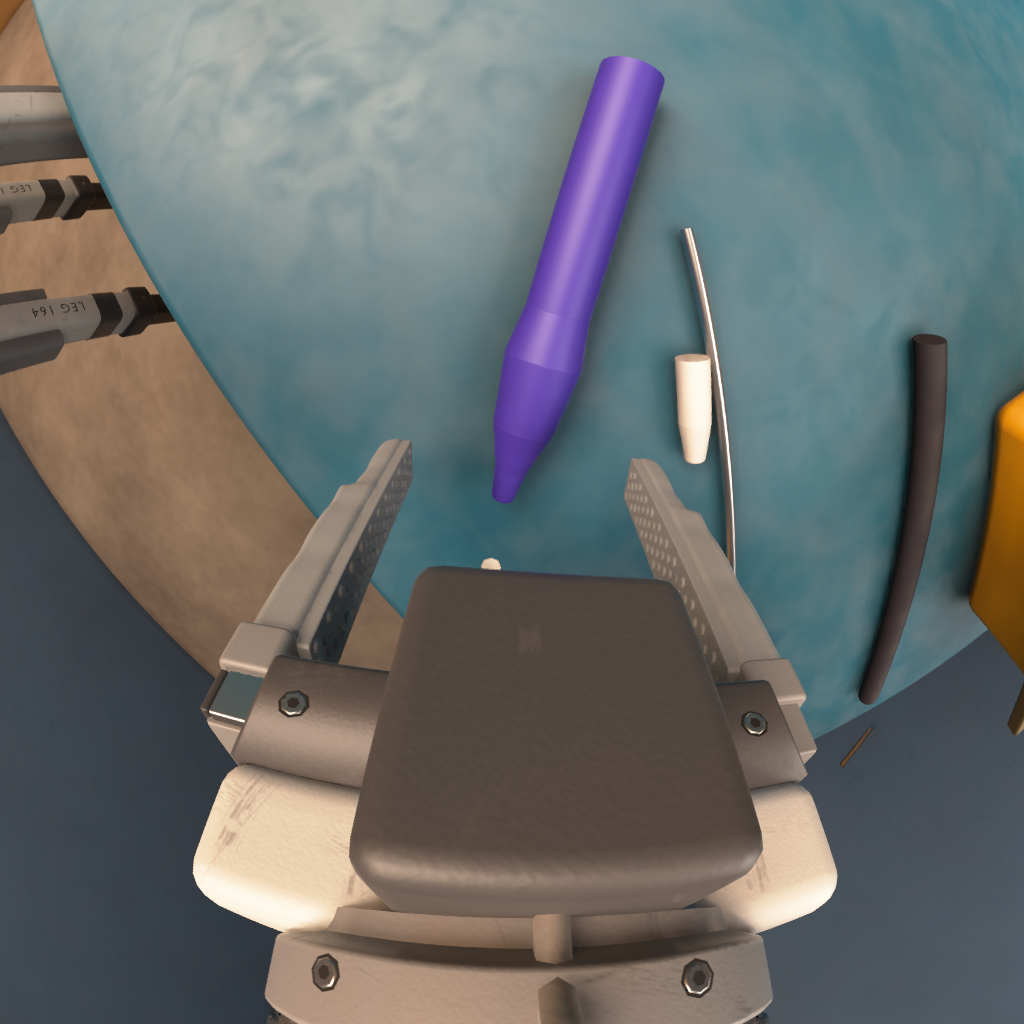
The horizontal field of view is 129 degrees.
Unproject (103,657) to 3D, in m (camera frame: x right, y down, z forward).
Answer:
(-1.426, 0.508, 1.076)

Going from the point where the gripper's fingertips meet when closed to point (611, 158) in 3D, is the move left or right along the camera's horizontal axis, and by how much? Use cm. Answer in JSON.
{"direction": "right", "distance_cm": 3.2}

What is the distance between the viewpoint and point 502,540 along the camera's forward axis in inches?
9.34

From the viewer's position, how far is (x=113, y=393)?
0.907 metres

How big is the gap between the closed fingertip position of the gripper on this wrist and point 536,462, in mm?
48

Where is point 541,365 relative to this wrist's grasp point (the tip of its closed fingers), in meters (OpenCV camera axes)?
(0.007, -0.037, -0.008)

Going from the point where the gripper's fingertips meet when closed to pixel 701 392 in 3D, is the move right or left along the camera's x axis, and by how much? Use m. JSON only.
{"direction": "right", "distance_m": 0.078}

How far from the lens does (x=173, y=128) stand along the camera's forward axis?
0.119 meters

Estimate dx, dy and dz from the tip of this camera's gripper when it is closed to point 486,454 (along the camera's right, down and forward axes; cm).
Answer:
(-1.5, -1.1, 4.5)

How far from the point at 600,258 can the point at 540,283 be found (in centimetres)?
2.4

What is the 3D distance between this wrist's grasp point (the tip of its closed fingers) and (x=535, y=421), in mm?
20

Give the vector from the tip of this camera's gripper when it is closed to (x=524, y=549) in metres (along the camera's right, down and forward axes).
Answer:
(0.003, 0.036, 0.072)

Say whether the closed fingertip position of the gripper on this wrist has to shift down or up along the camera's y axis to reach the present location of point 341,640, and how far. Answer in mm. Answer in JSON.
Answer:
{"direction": "down", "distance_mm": 45}

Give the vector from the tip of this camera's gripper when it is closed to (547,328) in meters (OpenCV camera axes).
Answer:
(0.010, -0.050, -0.012)

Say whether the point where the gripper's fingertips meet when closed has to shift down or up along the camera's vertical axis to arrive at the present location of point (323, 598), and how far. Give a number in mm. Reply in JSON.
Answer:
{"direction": "down", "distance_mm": 34}

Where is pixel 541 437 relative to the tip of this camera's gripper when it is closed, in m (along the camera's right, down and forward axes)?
(0.008, -0.013, 0.011)

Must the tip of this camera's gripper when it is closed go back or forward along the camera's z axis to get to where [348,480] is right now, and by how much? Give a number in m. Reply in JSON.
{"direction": "forward", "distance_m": 0.052}

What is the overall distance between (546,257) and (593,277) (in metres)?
0.019

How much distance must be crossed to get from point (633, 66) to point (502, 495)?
0.187 meters

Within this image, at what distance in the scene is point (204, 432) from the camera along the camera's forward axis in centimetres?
98.2
